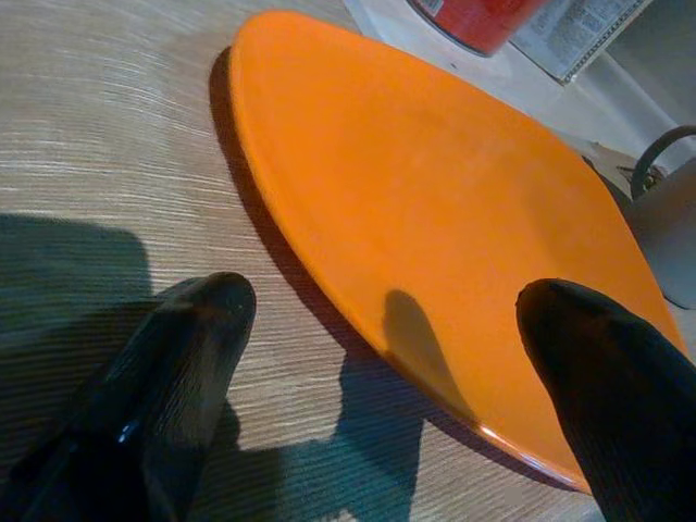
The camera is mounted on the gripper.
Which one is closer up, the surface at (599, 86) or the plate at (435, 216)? plate at (435, 216)
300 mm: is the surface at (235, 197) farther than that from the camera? No
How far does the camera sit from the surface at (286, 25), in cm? 17.0
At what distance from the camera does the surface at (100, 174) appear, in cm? 11.3
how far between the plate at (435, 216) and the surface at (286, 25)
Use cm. 9.6
